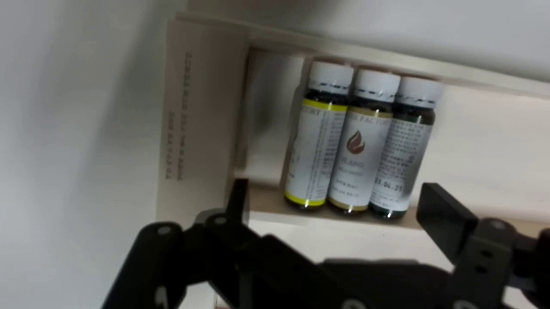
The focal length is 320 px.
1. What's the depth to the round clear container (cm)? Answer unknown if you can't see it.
unknown
2. In this picture, how far from the camera is the flame-logo bottle (cm)? Answer unknown if you can't see it.
It's about 16.6 centimetres away.
